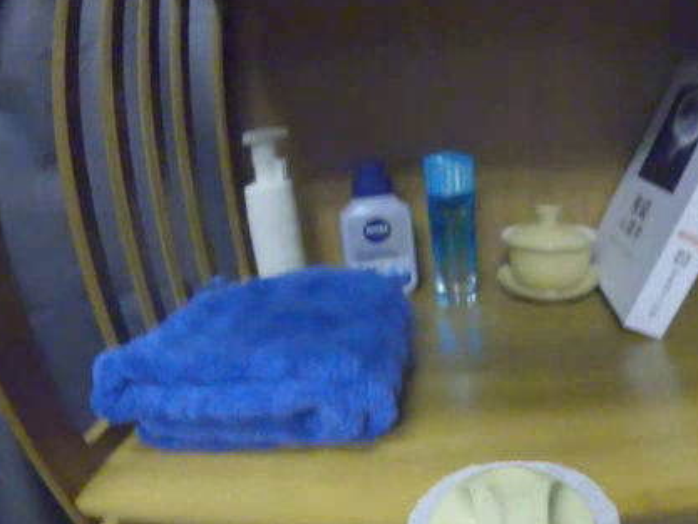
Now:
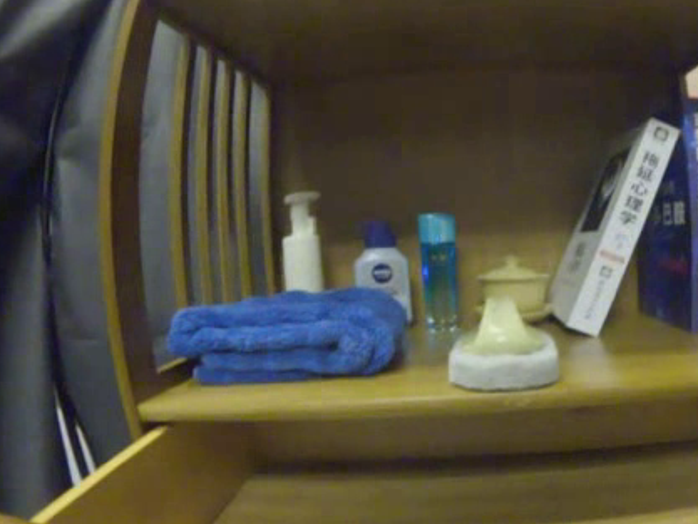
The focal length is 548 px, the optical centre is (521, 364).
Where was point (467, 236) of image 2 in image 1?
[488, 176]
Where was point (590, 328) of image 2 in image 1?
[653, 329]
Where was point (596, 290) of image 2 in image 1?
[667, 281]
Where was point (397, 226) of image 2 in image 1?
[396, 163]
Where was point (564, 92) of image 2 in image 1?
out of view
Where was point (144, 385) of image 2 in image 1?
[74, 467]
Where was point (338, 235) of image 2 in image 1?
[320, 171]
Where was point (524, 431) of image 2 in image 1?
hidden
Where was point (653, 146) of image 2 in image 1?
out of view
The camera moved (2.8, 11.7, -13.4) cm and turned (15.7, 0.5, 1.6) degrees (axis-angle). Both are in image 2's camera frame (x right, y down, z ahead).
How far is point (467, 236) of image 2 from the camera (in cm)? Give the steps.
In image 1: (488, 176)
Lens distortion: too large to triangulate
Depth by eye ≈ 65.6 cm
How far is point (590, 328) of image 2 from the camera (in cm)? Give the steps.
In image 1: (653, 329)
Lens distortion: small
Corrected for the turn = (653, 329) rotated by (-15.7, -0.5, -1.6) degrees = (652, 477)
Parallax in y = 477 − 328 = 149 px
Pixels from centre = 477 − 364 = 113 px
Depth = (focal length × move down − pixels from centre × move ahead) ÷ parallax = (548 × 11.7 − 113 × (-13.4)) ÷ 149 = (6411.6 − (-1514.2)) ÷ 149 = 7925.8 ÷ 149 = 53.2 cm
